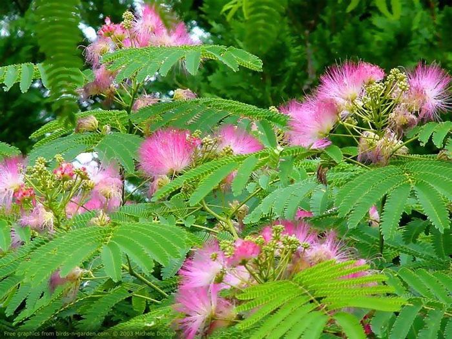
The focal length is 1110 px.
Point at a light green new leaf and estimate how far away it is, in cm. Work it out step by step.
Position in the image: (211, 182)
Edge pixels: (189, 202), (236, 163)
Size in pixels = √((236 − 189)² + (202 − 163)²) = 61 px
Real size ≈ 4.3 cm
Depth = focal length × real size ÷ size in pixels = 1110 × 4.3 ÷ 61 = 78.2 cm
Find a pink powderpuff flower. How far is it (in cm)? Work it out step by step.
Position in the image: (347, 82)
Edge pixels: (319, 97), (378, 66)
Size in pixels = √((378 − 319)² + (97 − 66)²) = 67 px
Real size ≈ 5.1 cm
Depth = focal length × real size ÷ size in pixels = 1110 × 5.1 ÷ 67 = 84.5 cm
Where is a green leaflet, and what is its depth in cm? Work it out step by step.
Position in the image: (394, 210)
Edge pixels: (384, 237), (403, 183)
Size in pixels = √((403 − 384)² + (237 − 183)²) = 57 px
Real size ≈ 3.8 cm
Depth = focal length × real size ÷ size in pixels = 1110 × 3.8 ÷ 57 = 74.0 cm
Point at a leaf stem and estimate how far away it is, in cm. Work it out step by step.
Position in the image: (143, 278)
Edge pixels: (123, 263), (167, 296)
Size in pixels = √((167 − 123)² + (296 − 263)²) = 55 px
Real size ≈ 4.1 cm
Depth = focal length × real size ÷ size in pixels = 1110 × 4.1 ÷ 55 = 82.7 cm
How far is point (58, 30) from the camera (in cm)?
37.7
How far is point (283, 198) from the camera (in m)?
0.852
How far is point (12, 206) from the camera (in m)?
0.837
